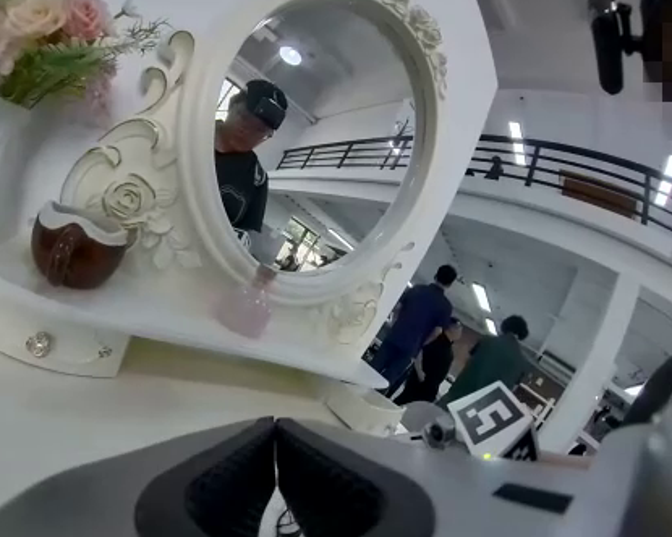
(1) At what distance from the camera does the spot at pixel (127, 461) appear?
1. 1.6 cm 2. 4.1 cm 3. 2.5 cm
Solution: 2.
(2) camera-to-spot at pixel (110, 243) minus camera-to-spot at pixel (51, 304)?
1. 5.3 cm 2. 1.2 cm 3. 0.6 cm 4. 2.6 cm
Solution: 1.
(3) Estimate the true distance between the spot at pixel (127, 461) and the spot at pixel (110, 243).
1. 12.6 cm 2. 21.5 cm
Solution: 2.
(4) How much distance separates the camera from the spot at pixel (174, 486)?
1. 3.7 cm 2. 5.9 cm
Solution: 1.
